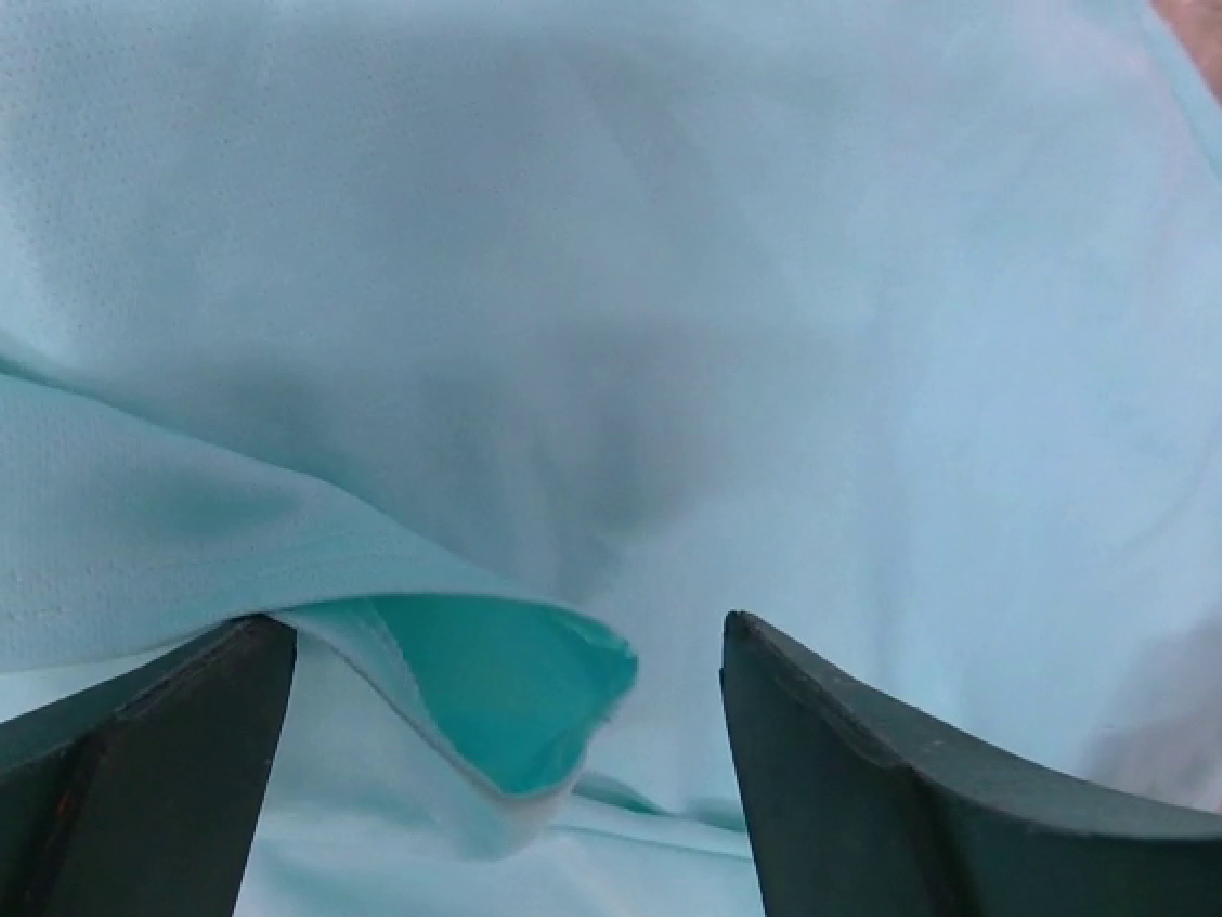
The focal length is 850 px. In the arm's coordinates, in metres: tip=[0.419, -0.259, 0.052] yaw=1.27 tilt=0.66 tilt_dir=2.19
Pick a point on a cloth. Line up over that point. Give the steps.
Cloth: at (486, 341)
Where the gripper would land: (460, 576)
Error right in the picture ≈ 0.009 m
Error up in the picture ≈ 0.044 m
Picture right, in the arm's axes = (cos(yaw), sin(yaw)) = (cos(1.27), sin(1.27)) = (0.296, 0.955)
Picture up, in the arm's axes = (-sin(yaw), cos(yaw)) = (-0.955, 0.296)
Move = error right × picture right + error up × picture up = 0.009 × (0.296, 0.955) + 0.044 × (-0.955, 0.296) = (-0.039, 0.022) m
Goal = tip + move = (0.419, -0.259) + (-0.039, 0.022) = (0.380, -0.237) m
Distance to move = √((-0.039)² + 0.022²) = 0.045 m
Lined up to begin with (within 0.02 m)? 0.045 ≥ 0.02, so no
